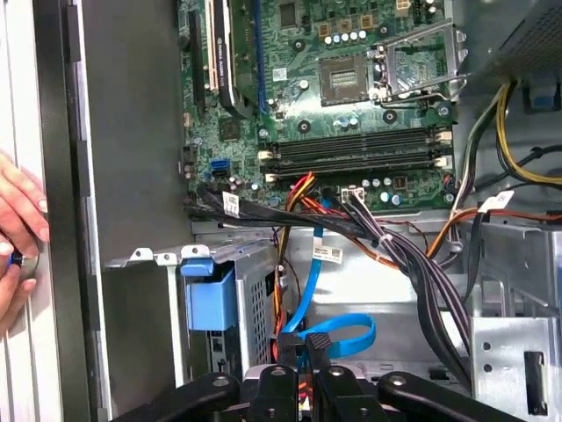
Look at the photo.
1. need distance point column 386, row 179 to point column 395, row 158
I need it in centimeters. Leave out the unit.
1.9
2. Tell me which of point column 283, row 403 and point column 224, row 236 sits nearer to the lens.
point column 283, row 403
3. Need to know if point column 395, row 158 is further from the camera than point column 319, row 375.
Yep.
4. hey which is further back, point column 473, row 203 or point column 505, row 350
point column 473, row 203
